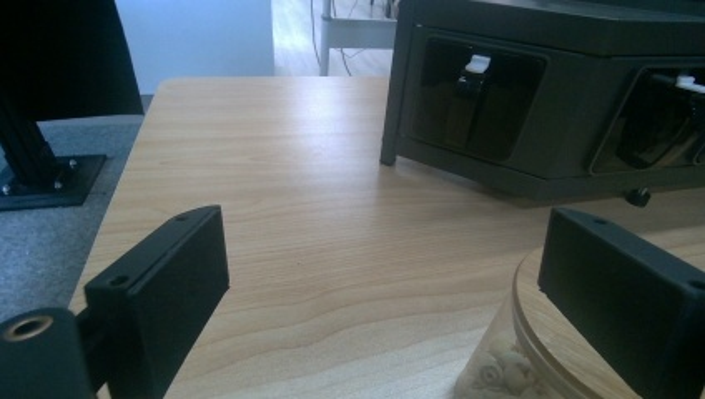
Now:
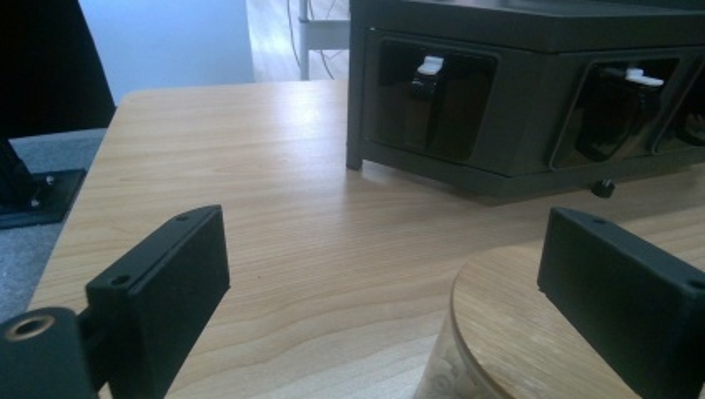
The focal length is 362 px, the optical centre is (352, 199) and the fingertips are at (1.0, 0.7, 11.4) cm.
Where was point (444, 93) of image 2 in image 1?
[487, 94]
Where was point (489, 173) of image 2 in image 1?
[527, 175]
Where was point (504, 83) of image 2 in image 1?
[551, 86]
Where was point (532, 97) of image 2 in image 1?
[579, 100]
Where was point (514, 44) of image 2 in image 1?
[565, 46]
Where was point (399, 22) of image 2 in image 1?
[448, 20]
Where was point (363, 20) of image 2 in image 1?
[410, 17]
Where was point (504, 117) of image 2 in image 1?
[548, 119]
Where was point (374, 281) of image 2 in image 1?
[412, 275]
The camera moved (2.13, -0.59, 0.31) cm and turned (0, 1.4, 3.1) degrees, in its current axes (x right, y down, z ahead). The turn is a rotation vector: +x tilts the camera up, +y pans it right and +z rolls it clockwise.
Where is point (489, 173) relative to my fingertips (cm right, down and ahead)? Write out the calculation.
Match in image 1: (527, 175)
Lens distortion: small
With the camera's turn undone = (527, 175) rotated by (0, -1.4, -3.1) degrees = (515, 166)
Shift in x = 515 − 489 = 26 px
Pixels from centre = 515 − 352 = 163 px
Depth = (focal length × move right − pixels from centre × move ahead) ÷ shift = (362 × 2.13 − 163 × 0.31) ÷ 26 = (771.06 − 50.53) ÷ 26 = 720.53 ÷ 26 = 27.7 cm
Right of the camera = (x − centre x) × depth ÷ focal length = (489 − 352) × 27.7 ÷ 362 = 10.5 cm
Down from the camera = (y − centre y) × depth ÷ focal length = (173 − 199) × 27.7 ÷ 362 = -2.0 cm
From the fingertips = (right, down, depth) − fingertips = (10.5, -2.0, 27.7) − (1.0, 0.7, 11.4) = (9.5, -2.7, 16.3) cm
Between the fingers? no
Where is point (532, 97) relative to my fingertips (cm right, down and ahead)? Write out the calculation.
Match in image 1: (579, 100)
Lens distortion: small
With the camera's turn undone = (579, 100) rotated by (0, -1.4, -3.1) degrees = (561, 90)
Shift in x = 561 − 532 = 29 px
Pixels from centre = 561 − 352 = 209 px
Depth = (focal length × move right − pixels from centre × move ahead) ÷ shift = (362 × 2.13 − 209 × 0.31) ÷ 29 = (771.06 − 64.79) ÷ 29 = 706.27 ÷ 29 = 24.4 cm
Right of the camera = (x − centre x) × depth ÷ focal length = (532 − 352) × 24.4 ÷ 362 = 12.1 cm
Down from the camera = (y − centre y) × depth ÷ focal length = (97 − 199) × 24.4 ÷ 362 = -6.9 cm
From the fingertips = (right, down, depth) − fingertips = (12.1, -6.9, 24.4) − (1.0, 0.7, 11.4) = (11.1, -7.6, 13.0) cm
Between the fingers? no
